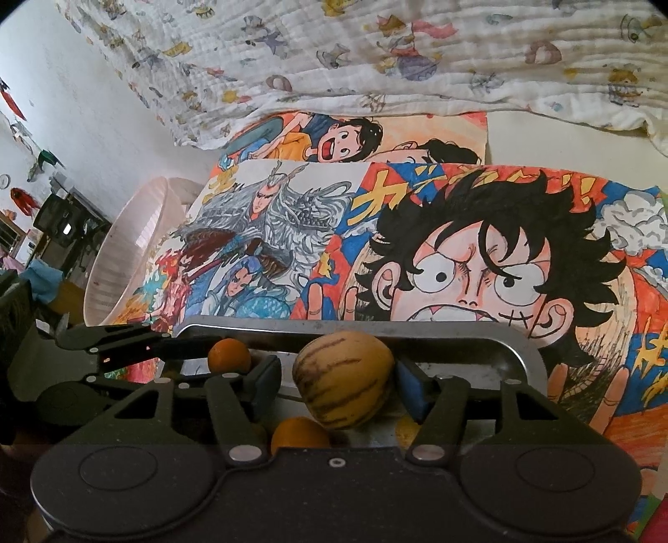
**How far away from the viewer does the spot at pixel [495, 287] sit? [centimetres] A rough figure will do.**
18 centimetres

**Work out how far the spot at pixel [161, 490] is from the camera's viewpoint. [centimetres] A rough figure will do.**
4 centimetres

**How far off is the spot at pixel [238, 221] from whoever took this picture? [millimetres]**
332 millimetres

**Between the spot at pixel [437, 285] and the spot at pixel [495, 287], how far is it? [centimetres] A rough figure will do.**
4 centimetres

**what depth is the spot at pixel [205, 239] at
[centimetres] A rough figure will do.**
33 centimetres

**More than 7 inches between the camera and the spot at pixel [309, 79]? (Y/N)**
Y

